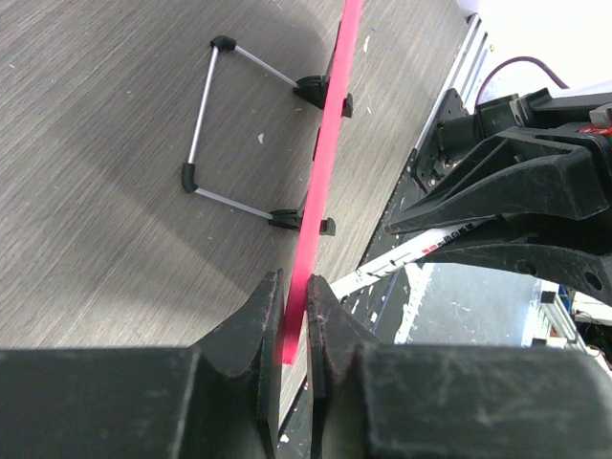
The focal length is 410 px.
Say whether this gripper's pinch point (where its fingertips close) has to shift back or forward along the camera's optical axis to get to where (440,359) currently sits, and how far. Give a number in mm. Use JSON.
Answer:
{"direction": "back", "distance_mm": 115}

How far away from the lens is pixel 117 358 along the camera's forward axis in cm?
3.3

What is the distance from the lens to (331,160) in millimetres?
149

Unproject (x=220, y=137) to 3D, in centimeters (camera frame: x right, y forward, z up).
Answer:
(-8.0, 38.4, 8.6)

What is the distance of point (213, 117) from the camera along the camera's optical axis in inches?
14.95

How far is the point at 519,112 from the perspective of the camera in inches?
8.23

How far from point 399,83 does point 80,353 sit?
61.1 cm

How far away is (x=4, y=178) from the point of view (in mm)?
270

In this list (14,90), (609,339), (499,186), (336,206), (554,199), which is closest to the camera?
(554,199)

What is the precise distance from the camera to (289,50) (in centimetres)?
44.9

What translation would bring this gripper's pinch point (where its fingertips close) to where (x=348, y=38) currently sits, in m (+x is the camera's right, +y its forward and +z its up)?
(0.021, 0.009, 0.092)

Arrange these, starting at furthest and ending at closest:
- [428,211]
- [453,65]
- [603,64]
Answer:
[603,64] → [453,65] → [428,211]

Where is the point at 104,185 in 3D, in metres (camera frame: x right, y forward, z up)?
(-0.154, 0.312, 0.034)

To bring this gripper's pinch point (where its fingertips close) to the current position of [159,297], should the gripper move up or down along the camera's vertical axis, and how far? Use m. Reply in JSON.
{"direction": "down", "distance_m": 0.037}

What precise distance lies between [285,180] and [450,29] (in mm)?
477

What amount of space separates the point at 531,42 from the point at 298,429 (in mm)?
787

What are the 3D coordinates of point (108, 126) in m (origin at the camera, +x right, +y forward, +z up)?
(-0.153, 0.317, 0.080)

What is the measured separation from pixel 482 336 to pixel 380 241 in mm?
305

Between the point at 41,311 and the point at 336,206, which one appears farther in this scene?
the point at 336,206

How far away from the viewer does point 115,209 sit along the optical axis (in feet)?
1.039

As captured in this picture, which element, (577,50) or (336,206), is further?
(577,50)

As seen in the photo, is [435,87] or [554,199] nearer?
[554,199]

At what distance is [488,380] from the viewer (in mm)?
33

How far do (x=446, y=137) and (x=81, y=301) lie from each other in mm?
527

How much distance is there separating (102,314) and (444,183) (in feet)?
0.843

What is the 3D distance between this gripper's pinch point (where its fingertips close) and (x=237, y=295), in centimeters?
24.7

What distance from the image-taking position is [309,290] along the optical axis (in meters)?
0.125
